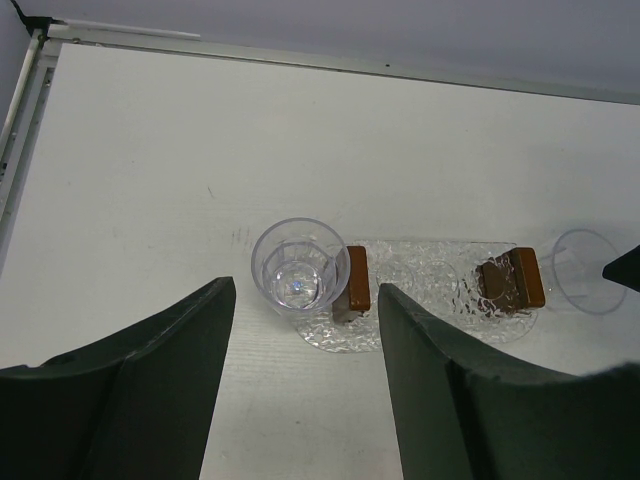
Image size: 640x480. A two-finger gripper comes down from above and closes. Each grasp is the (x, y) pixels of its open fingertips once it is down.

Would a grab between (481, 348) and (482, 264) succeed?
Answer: No

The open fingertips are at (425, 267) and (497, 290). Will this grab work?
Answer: No

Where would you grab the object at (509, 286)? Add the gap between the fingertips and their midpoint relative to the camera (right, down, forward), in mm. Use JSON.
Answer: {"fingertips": [[485, 246], [536, 322]], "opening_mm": 88, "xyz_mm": [195, 40, 397]}

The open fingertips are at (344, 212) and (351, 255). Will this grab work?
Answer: No

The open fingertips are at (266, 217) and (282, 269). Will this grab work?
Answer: Yes

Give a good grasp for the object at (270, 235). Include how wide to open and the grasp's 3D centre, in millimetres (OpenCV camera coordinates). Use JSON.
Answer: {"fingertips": [[271, 222], [276, 313]], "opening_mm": 84, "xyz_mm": [-39, 19, 350]}

